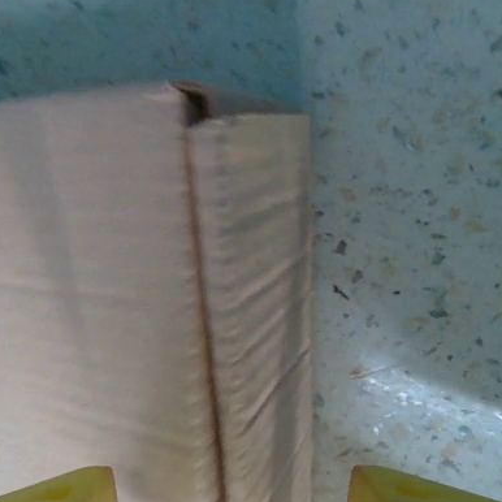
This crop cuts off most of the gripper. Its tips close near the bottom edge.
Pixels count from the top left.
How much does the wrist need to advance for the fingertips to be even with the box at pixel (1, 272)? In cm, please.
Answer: about 2.4 cm
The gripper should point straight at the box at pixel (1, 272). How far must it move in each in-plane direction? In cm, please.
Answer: left 4.5 cm and up 3.4 cm
